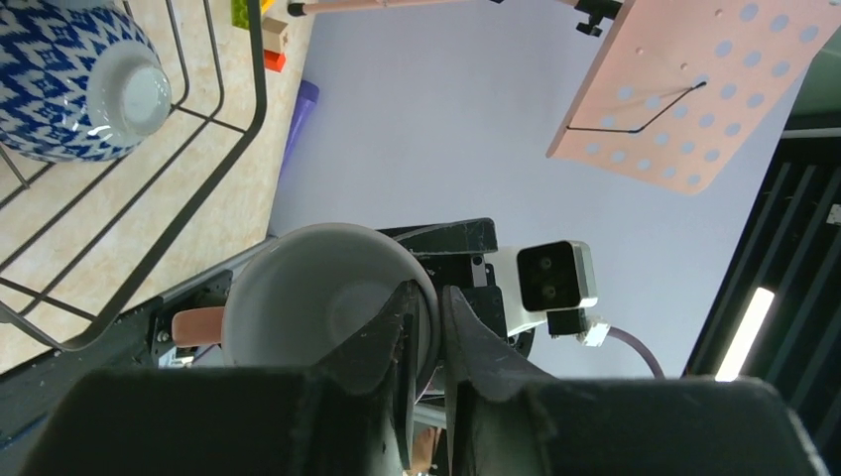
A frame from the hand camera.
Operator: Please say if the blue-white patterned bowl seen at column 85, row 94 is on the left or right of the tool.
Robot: Left.
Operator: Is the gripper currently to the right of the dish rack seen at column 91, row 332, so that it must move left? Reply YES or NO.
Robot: YES.
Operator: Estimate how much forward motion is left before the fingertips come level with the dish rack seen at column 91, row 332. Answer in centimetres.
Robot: About 3.8cm.
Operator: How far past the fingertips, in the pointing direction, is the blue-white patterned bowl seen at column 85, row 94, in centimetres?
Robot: About 14.3cm.
